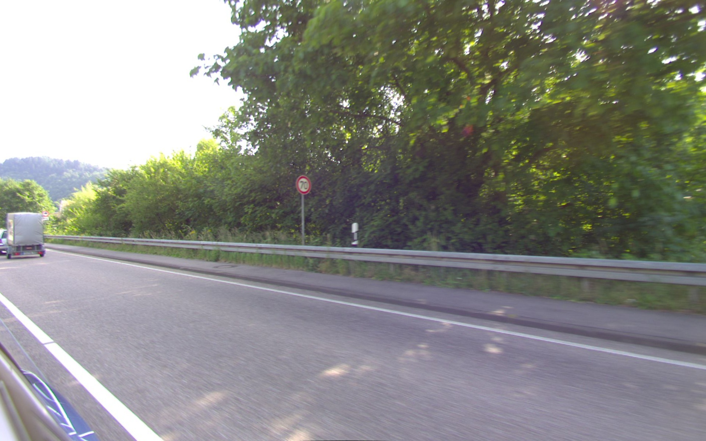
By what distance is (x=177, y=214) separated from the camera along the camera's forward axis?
21589 mm

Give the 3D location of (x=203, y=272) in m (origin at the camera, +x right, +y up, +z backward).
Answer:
(-4.36, -1.59, -11.15)

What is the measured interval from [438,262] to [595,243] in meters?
3.48

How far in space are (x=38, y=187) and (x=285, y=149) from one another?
8254cm

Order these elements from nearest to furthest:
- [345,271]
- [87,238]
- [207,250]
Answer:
[345,271] < [207,250] < [87,238]

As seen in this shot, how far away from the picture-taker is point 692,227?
29.8 feet

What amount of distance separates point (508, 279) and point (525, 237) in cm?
200

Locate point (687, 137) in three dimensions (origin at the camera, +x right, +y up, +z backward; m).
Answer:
(7.34, 1.71, -7.91)

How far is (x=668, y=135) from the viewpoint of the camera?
8.01 metres

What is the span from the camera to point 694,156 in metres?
8.26

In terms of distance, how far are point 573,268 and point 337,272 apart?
17.8 feet

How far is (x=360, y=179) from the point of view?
36.2 feet

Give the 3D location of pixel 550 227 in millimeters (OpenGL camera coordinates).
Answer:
(4328, -172, -7823)

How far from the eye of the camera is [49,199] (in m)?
73.9

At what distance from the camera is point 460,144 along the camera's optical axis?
420 inches

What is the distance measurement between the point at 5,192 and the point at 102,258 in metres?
72.7

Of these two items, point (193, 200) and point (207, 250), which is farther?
point (193, 200)

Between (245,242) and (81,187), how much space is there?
34674mm

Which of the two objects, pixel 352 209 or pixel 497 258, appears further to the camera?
pixel 352 209

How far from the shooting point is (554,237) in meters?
8.07

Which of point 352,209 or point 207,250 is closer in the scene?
point 352,209

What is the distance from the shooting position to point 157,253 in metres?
17.6

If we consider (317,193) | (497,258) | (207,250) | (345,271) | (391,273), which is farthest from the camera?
(207,250)
